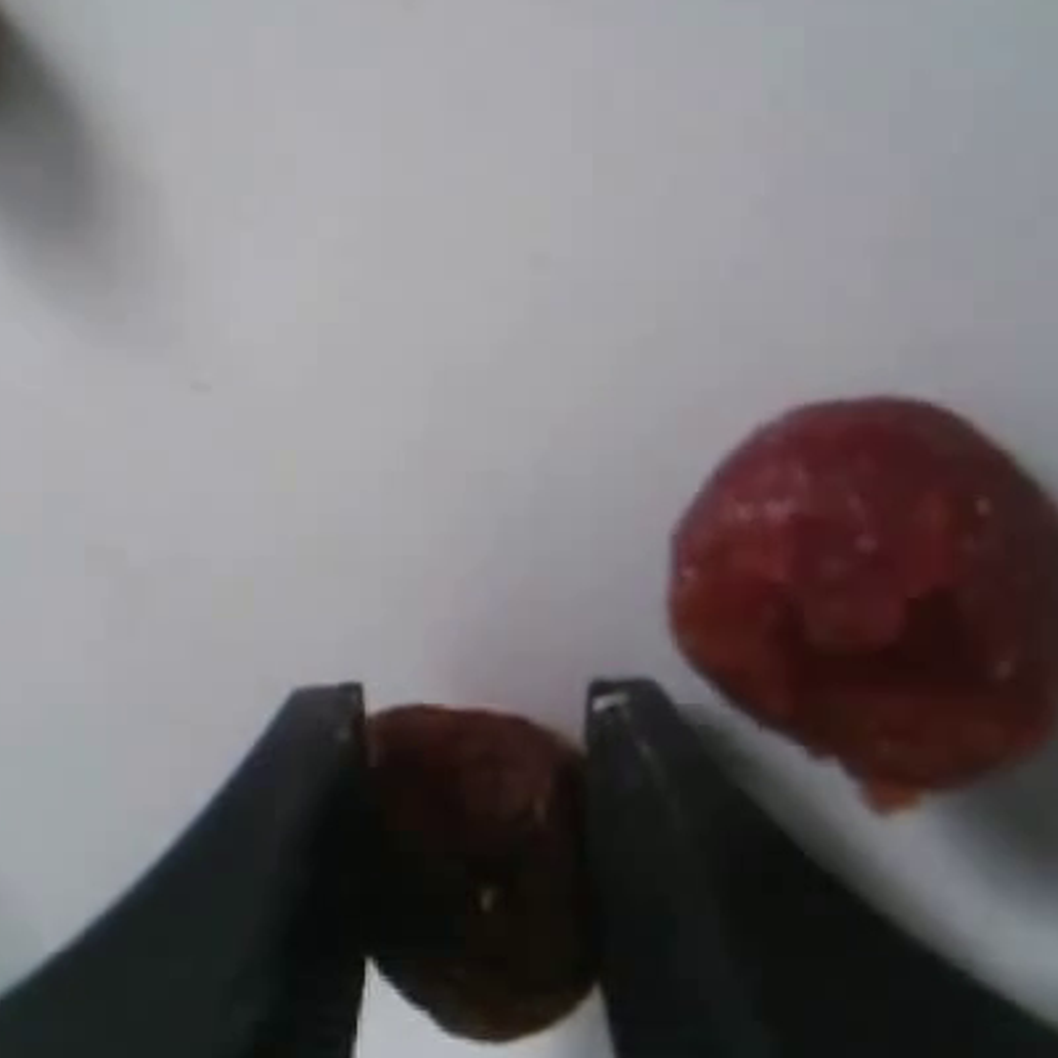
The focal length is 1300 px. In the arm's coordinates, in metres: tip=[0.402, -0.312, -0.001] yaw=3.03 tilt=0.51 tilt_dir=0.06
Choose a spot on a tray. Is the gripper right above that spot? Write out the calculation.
Tray: pixel (493, 175)
Spot straight below the gripper: (479, 779)
Error right in the picture ≈ -0.007 m
Error up in the picture ≈ 0.053 m
Picture right, in the arm's axes = (cos(yaw), sin(yaw)) = (cos(3.03), sin(3.03)) = (-0.994, 0.111)
Picture up, in the arm's axes = (-sin(yaw), cos(yaw)) = (-0.111, -0.994)
Move = error right × picture right + error up × picture up = -0.007 × (-0.994, 0.111) + 0.053 × (-0.111, -0.994) = (0.001, -0.053) m
Target = tip + move = (0.402, -0.312) + (0.001, -0.053) = (0.403, -0.365) m
Length of the move = √(0.001² + (-0.053)²) = 0.053 m
Lined up (within 0.02 m)? 0.053 ≥ 0.02, so no
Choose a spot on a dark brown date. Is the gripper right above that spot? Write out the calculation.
Dark brown date: pixel (472, 866)
Spot straight below the gripper: (479, 779)
Error right in the picture ≈ 0.006 m
Error up in the picture ≈ 0.003 m
Picture right, in the arm's axes = (cos(yaw), sin(yaw)) = (cos(3.03), sin(3.03)) = (-0.994, 0.111)
Picture up, in the arm's axes = (-sin(yaw), cos(yaw)) = (-0.111, -0.994)
Move = error right × picture right + error up × picture up = 0.006 × (-0.994, 0.111) + 0.003 × (-0.111, -0.994) = (-0.006, -0.002) m
Target = tip + move = (0.402, -0.312) + (-0.006, -0.002) = (0.396, -0.314) m
Length of the move = √((-0.006)² + (-0.002)²) = 0.006 m
Lined up (within 0.02 m)? 0.006 < 0.02, so yes
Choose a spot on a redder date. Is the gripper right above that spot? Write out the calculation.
Redder date: pixel (876, 585)
Spot straight below the gripper: (479, 779)
Error right in the picture ≈ 0.032 m
Error up in the picture ≈ 0.035 m
Picture right, in the arm's axes = (cos(yaw), sin(yaw)) = (cos(3.03), sin(3.03)) = (-0.994, 0.111)
Picture up, in the arm's axes = (-sin(yaw), cos(yaw)) = (-0.111, -0.994)
Move = error right × picture right + error up × picture up = 0.032 × (-0.994, 0.111) + 0.035 × (-0.111, -0.994) = (-0.036, -0.031) m
Target = tip + move = (0.402, -0.312) + (-0.036, -0.031) = (0.366, -0.343) m
Length of the move = √((-0.036)² + (-0.031)²) = 0.048 m
Lined up (within 0.02 m)? 0.048 ≥ 0.02, so no
